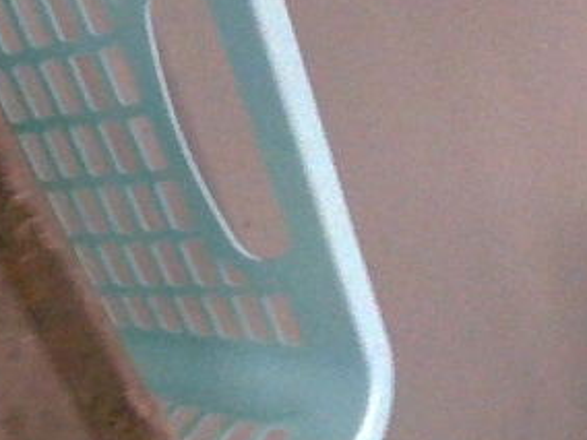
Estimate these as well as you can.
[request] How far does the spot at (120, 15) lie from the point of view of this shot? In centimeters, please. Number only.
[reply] 29.4
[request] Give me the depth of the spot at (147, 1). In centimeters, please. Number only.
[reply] 28.9
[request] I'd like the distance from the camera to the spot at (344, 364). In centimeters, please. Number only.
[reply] 34.0
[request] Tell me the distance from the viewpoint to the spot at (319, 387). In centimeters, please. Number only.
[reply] 33.9
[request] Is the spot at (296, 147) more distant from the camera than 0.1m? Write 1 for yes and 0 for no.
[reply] 1
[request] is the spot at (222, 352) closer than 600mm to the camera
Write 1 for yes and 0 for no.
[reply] 1
